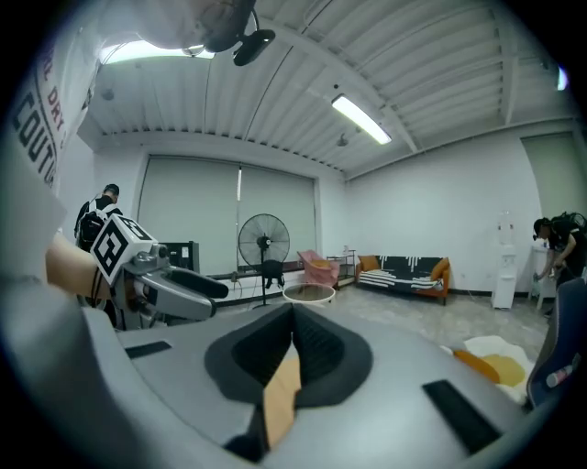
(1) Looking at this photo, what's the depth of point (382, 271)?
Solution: Its depth is about 2.50 meters.
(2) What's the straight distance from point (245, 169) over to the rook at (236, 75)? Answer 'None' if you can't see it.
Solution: None
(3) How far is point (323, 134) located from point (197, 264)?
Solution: approx 2.82 meters
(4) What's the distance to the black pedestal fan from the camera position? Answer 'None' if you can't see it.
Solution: I'd estimate 1.86 meters.
